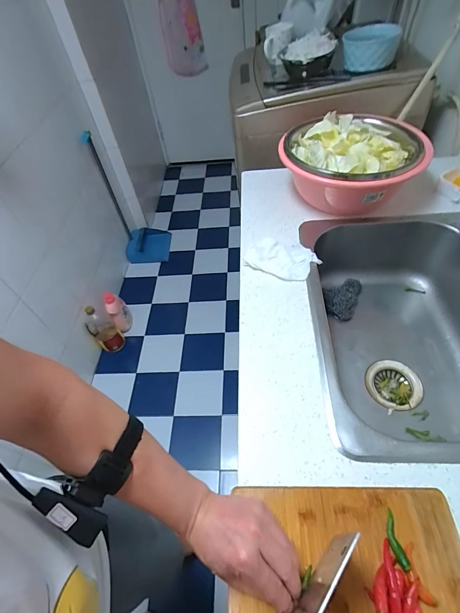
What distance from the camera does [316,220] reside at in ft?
2.511

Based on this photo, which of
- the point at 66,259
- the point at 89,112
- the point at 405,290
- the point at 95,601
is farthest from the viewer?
the point at 66,259

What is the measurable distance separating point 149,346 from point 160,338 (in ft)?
0.232

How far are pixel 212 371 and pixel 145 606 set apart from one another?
81.5cm

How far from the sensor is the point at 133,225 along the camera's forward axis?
80.11 inches

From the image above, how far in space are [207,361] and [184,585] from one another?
804mm

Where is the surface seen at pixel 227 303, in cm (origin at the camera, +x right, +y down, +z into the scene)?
(-1.4, -1.4, 171.9)

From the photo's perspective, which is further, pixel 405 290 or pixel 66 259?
pixel 66 259

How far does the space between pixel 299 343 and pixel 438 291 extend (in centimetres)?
45.8

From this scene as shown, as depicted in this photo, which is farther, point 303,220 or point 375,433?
point 303,220

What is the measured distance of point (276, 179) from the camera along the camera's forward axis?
0.887 m

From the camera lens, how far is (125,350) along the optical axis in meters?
1.591

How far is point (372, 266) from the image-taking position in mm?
796

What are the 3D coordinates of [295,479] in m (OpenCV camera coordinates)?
(0.086, 0.230, 0.422)

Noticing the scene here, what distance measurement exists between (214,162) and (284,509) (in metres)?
2.732

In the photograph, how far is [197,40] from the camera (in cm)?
191.3

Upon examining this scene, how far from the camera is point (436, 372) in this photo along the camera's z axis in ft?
2.189

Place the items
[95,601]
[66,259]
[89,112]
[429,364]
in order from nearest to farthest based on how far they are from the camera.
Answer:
[95,601]
[429,364]
[89,112]
[66,259]

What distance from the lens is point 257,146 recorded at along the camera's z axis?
1.063 meters

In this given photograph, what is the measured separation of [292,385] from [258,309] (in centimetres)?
16.2

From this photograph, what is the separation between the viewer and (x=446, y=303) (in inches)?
29.91

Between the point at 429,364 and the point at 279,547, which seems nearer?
the point at 279,547

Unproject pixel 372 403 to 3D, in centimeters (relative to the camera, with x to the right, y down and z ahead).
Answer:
(28.9, 19.7, 64.4)
